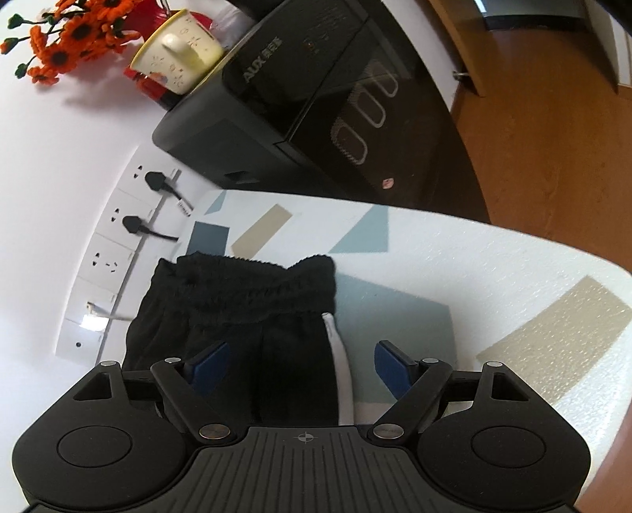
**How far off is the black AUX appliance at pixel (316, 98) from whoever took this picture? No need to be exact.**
253 mm

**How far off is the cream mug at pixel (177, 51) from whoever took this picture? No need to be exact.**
219 mm

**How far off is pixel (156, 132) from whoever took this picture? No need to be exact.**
366 mm

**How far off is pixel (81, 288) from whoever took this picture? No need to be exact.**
410 mm

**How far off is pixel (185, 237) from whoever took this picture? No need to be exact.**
466 mm

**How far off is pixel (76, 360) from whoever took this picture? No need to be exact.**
430 mm

